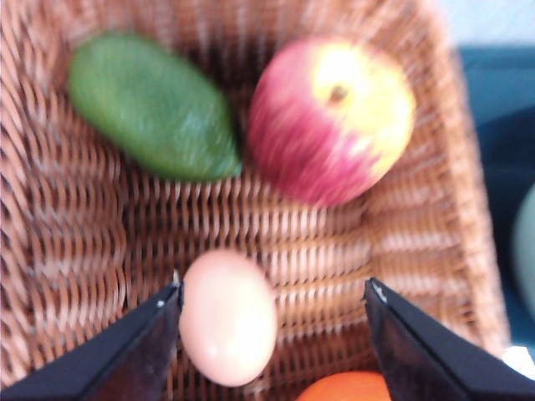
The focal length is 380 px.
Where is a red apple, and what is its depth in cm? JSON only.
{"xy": [331, 117], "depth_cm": 14.3}
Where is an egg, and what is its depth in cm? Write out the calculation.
Position in the image: (227, 326)
Edges: (222, 385), (235, 251)
Apparent size = √((235 − 222)² + (385 − 251)²) = 135 px
Real size ≈ 5.6 cm
Distance from the camera = focal length × real size ÷ apparent size = 380 × 5.6 ÷ 135 = 15.8 cm
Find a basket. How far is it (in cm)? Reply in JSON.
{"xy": [97, 231], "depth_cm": 17.6}
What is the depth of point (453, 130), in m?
0.173
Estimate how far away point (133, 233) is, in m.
0.194
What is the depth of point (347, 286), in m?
0.209
